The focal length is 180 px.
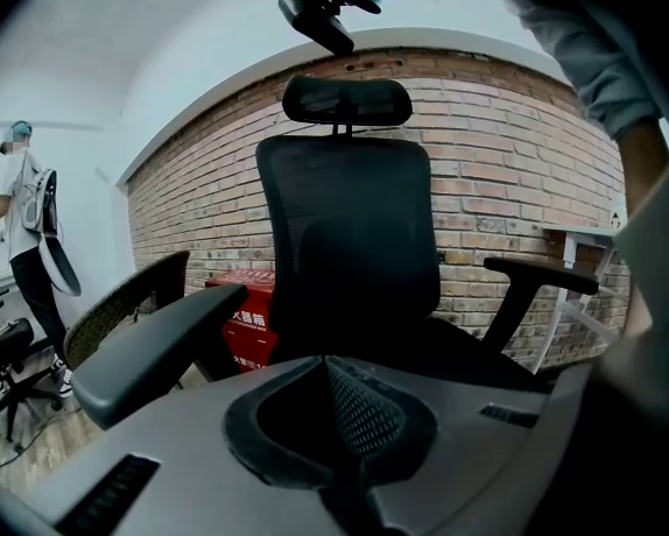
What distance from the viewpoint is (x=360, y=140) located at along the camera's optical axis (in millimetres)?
499

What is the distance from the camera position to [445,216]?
0.556m

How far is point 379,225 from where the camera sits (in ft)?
1.531

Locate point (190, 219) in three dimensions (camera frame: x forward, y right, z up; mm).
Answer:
(854, -870, 300)

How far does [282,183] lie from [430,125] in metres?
0.568

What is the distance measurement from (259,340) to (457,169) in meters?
0.966

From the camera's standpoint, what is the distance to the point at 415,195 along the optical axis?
485 millimetres

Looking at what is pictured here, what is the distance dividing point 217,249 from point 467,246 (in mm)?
1149

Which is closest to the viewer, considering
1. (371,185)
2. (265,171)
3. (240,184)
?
(265,171)

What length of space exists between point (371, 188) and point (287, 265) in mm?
314

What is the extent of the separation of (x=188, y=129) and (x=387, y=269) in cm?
143.0

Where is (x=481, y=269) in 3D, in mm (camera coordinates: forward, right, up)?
(554, 547, -6)

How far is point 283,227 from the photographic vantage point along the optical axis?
0.419m

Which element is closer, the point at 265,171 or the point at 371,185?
the point at 265,171

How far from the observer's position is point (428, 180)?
0.497m

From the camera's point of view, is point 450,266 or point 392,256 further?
point 450,266

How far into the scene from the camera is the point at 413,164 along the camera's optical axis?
0.491 metres

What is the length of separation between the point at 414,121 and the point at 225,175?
87.1 cm

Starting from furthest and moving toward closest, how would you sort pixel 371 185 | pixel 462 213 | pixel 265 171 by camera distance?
1. pixel 462 213
2. pixel 371 185
3. pixel 265 171

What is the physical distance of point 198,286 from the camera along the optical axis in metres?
0.944

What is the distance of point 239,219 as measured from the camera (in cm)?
76.0

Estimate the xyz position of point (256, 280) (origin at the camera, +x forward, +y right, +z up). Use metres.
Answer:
(0.636, -0.298, -0.047)

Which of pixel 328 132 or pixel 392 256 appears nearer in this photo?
pixel 392 256
